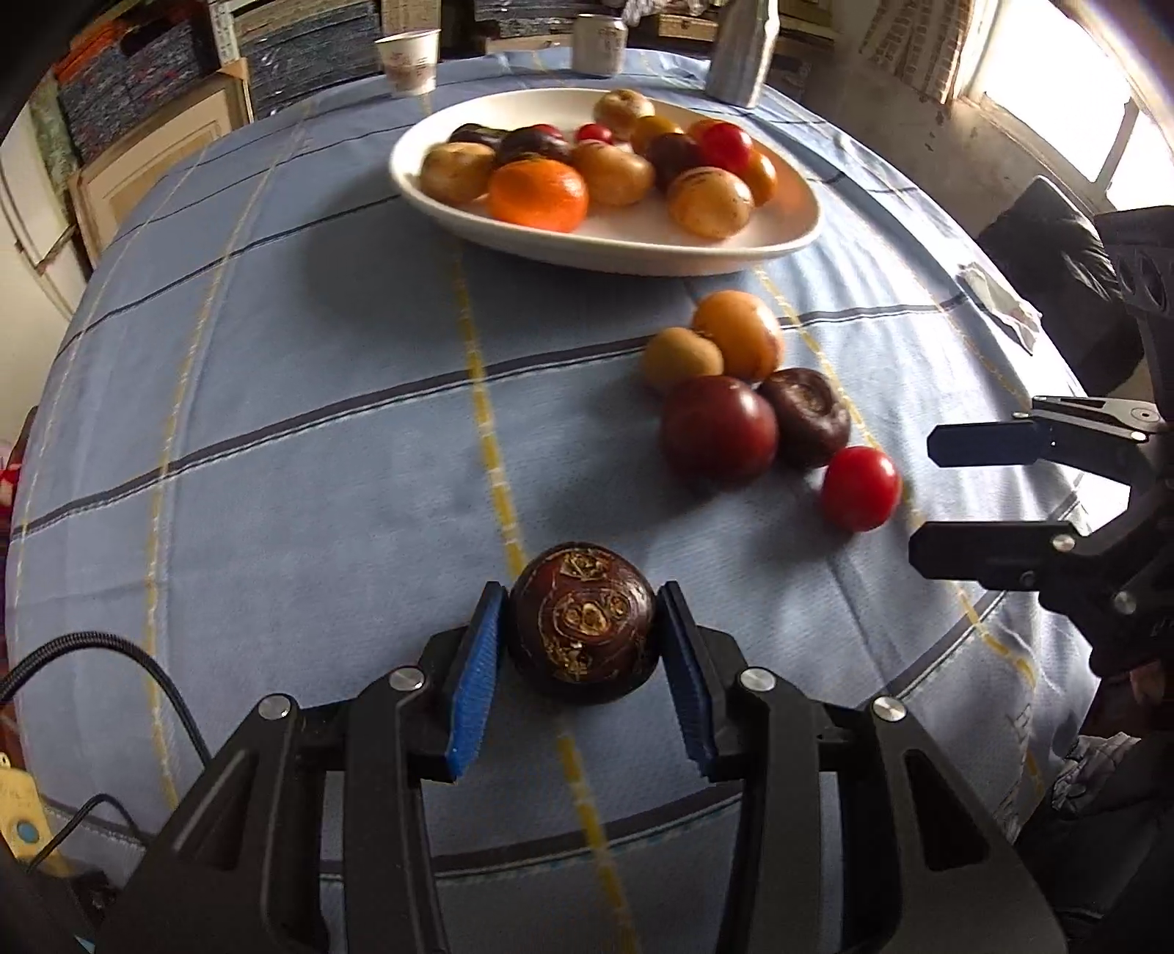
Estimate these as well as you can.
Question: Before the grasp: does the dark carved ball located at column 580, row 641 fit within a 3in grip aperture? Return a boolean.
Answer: true

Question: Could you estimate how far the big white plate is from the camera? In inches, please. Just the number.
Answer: 8.0

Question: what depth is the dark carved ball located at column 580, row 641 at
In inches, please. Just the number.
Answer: 4.0

